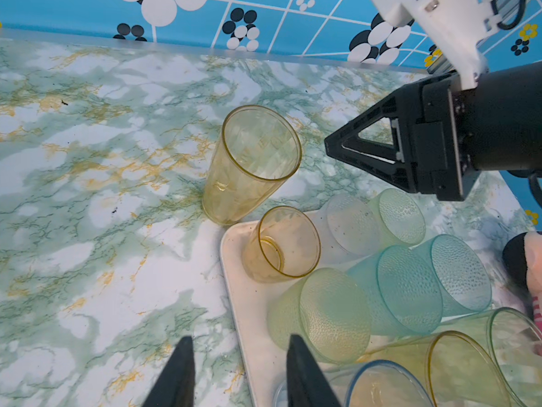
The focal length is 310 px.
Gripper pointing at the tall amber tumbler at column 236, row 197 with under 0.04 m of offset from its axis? No.
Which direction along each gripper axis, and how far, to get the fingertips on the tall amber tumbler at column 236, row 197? 0.001 m to the right / 0.071 m down / 0.207 m forward.
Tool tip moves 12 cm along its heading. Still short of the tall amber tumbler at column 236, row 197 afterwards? Yes.
